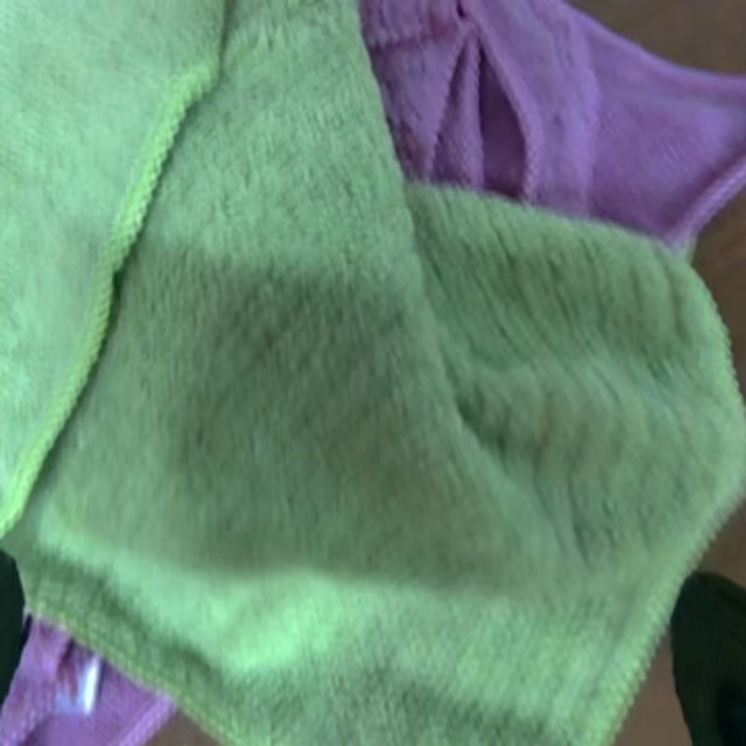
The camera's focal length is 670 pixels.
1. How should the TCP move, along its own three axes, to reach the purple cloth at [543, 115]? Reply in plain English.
Roughly 4.8 cm right, 6.0 cm up and 10.3 cm forward.
